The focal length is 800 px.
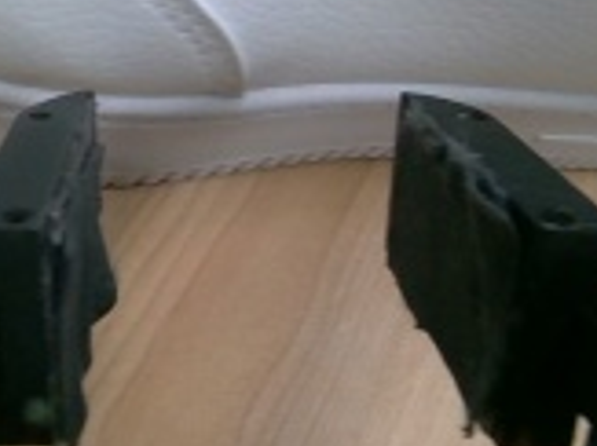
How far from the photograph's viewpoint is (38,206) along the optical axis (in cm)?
7.3

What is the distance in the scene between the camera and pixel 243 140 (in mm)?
144

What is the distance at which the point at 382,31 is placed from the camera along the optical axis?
12.6 centimetres

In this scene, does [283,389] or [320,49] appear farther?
[283,389]

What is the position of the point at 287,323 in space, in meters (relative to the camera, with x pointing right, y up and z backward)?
(-0.003, -0.019, -0.156)

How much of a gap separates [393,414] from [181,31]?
87mm

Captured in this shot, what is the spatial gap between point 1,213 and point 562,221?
0.052 meters

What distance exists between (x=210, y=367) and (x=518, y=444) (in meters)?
0.070

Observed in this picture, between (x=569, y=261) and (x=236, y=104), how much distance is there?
0.068 metres

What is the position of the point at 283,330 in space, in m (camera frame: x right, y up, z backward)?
(-0.003, -0.020, -0.156)

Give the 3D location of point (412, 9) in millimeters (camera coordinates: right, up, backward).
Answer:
(17, 33, -124)

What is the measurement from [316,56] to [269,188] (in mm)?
43

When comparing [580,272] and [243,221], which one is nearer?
[580,272]

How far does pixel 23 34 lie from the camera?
106mm

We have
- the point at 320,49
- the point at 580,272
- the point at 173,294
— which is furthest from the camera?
the point at 173,294

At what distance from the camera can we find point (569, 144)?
17.1 centimetres

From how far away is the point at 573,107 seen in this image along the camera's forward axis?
15.2 centimetres

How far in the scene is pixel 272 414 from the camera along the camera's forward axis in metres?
0.149

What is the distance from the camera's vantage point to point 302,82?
0.131m

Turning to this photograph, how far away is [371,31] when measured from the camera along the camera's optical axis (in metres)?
0.126

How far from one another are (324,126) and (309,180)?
0.031 m

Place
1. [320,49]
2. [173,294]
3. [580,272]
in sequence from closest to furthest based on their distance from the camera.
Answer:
[580,272], [320,49], [173,294]

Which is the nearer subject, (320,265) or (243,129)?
(243,129)
